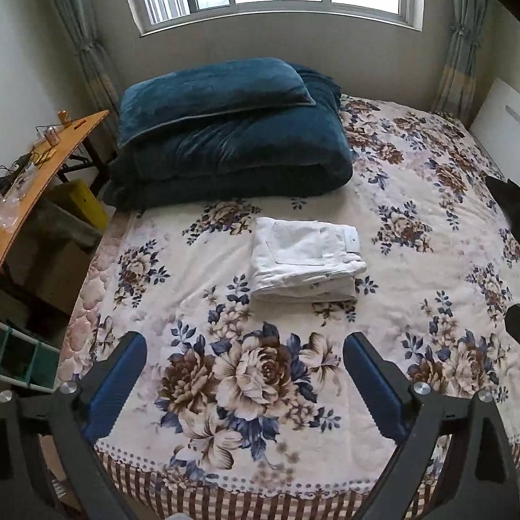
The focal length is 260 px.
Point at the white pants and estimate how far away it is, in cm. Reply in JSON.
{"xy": [305, 263], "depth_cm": 59.6}
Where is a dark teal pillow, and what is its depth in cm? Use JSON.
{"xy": [212, 93], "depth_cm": 71.6}
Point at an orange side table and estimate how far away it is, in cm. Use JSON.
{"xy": [24, 210], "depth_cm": 71.5}
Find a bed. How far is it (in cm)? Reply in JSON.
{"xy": [430, 210], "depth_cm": 69.4}
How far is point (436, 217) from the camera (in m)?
0.679
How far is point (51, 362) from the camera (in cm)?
92.1
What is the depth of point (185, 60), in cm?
123.9
